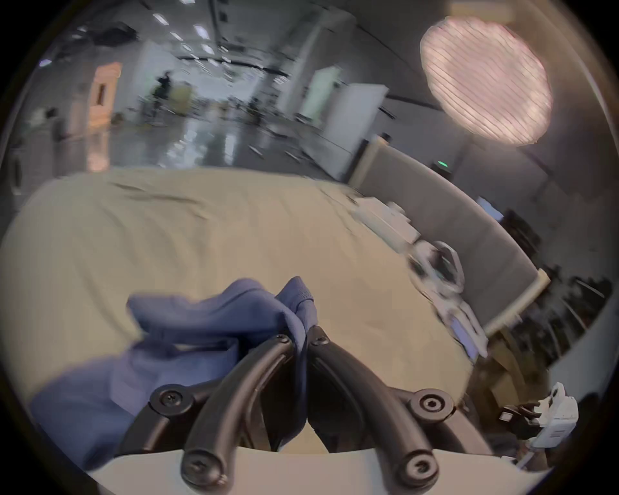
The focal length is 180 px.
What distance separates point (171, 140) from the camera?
2349mm

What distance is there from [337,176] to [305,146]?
162.5cm

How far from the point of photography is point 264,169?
7.615 ft

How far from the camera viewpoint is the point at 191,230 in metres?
0.379

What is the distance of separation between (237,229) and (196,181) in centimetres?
32.1

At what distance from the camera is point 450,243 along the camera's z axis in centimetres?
65.1

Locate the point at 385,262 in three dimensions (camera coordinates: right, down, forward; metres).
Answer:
(0.257, 0.049, 0.588)

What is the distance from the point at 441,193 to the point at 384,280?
1.762 ft

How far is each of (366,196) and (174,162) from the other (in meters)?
2.273

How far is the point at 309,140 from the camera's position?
11.877ft

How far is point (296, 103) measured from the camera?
14.420 feet

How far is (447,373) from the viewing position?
310mm

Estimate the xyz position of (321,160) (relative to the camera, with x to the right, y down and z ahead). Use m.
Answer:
(0.223, -1.654, 3.197)

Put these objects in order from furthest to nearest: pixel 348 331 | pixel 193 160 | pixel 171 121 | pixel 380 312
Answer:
pixel 171 121 → pixel 193 160 → pixel 380 312 → pixel 348 331

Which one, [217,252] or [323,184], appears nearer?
[217,252]

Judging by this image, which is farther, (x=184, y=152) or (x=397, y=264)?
(x=184, y=152)

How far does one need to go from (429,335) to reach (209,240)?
2.014 ft

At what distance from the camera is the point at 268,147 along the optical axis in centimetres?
350.3

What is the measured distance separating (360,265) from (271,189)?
456mm

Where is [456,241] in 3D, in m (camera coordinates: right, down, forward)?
(0.632, -0.030, 0.628)

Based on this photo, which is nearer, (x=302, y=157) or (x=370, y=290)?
(x=370, y=290)

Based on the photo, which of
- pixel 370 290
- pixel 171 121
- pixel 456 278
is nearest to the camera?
pixel 370 290

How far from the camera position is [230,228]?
437 millimetres
